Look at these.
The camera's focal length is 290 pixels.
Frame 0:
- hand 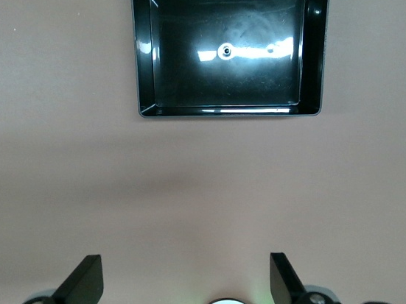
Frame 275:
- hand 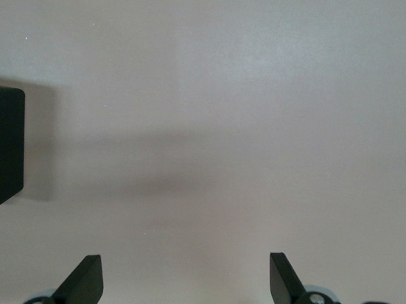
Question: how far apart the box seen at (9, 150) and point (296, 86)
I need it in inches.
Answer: About 22.5 in

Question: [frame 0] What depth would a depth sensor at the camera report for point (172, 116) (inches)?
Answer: About 22.6 in

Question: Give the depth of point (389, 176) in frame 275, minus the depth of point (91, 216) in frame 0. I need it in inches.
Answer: -3.9 in

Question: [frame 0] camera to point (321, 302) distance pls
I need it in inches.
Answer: About 3.9 in

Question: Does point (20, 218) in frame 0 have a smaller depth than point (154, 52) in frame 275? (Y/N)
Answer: N

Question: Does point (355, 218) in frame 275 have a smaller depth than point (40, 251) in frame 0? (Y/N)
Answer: Y

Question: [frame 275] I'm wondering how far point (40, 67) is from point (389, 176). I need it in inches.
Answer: About 29.5 in

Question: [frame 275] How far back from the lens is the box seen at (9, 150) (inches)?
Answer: About 21.7 in

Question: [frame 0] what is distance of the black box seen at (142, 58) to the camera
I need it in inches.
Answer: About 21.1 in

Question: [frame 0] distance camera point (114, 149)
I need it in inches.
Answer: About 25.1 in

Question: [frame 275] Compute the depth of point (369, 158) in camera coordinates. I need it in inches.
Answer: About 22.6 in

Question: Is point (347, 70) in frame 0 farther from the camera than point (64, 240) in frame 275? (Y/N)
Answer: N

